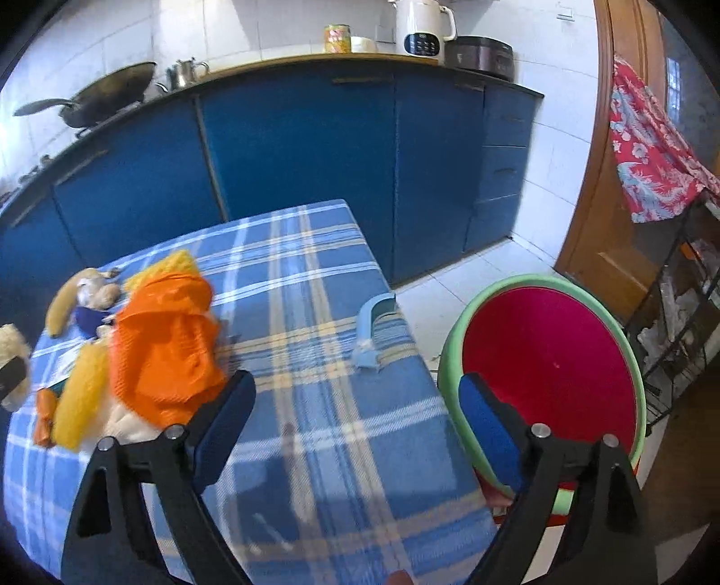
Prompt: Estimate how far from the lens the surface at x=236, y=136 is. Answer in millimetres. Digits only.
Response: 461

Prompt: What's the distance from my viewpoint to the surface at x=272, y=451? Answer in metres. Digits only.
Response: 0.144

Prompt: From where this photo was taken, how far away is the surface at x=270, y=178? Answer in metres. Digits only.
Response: 0.560

